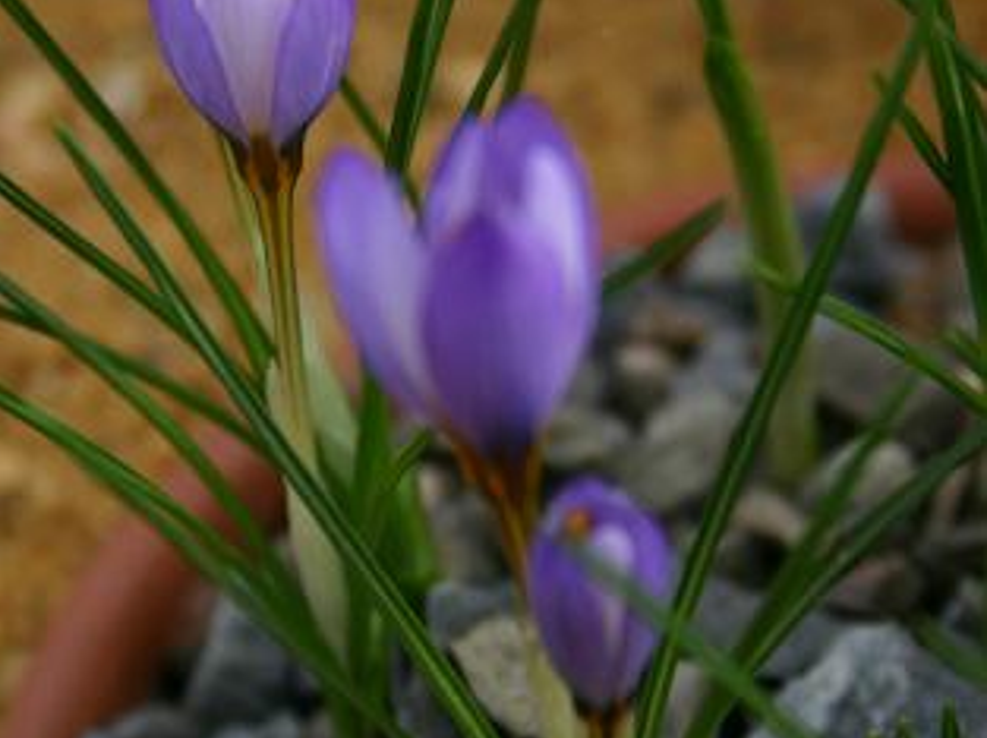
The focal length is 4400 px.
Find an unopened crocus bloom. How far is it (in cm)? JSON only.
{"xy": [471, 279], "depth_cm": 38.0}
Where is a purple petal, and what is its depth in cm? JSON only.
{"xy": [376, 272], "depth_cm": 39.0}
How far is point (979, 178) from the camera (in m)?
0.477
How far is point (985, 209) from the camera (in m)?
0.479
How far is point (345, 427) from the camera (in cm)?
52.9
